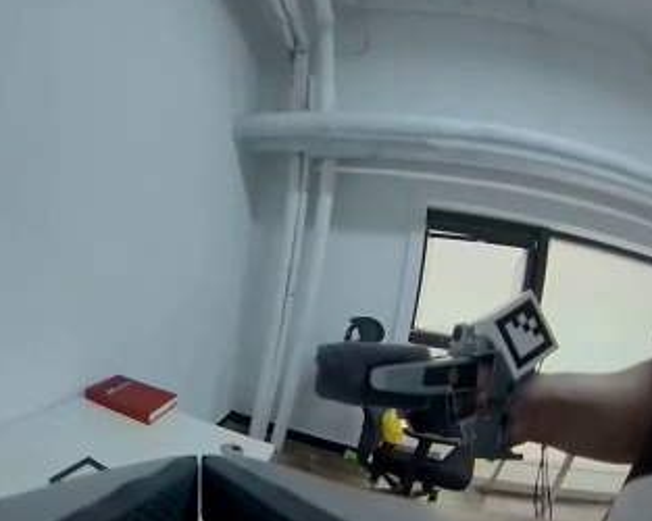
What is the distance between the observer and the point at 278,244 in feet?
6.99

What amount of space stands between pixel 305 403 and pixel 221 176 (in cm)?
158.0

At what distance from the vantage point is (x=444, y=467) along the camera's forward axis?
132.8cm

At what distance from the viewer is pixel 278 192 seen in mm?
2144

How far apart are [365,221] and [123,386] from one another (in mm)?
1704

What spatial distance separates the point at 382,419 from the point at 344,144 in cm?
148.9

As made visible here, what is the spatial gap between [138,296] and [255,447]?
26.40 inches

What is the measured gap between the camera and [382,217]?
2114mm

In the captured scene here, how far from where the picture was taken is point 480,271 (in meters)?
2.28

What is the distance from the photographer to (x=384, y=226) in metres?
2.11

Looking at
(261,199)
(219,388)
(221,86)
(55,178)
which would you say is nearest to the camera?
(55,178)

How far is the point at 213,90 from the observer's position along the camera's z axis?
1.42 metres

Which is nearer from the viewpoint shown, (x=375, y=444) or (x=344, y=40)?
(x=375, y=444)

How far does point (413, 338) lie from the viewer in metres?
2.23

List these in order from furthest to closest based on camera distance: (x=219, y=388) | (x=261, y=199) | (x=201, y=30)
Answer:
(x=261, y=199) → (x=219, y=388) → (x=201, y=30)

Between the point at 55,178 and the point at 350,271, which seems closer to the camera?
the point at 55,178

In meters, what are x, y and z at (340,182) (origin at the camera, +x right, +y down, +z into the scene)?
(0.105, -0.504, 2.135)

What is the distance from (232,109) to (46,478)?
6.029 ft

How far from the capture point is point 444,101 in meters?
1.95

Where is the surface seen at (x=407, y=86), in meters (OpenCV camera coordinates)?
(0.545, -1.049, 1.957)

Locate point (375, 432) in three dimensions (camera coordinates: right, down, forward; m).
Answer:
(0.312, 0.881, 1.590)

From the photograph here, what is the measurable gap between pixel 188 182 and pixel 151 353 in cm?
76.1

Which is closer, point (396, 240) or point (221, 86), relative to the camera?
point (221, 86)
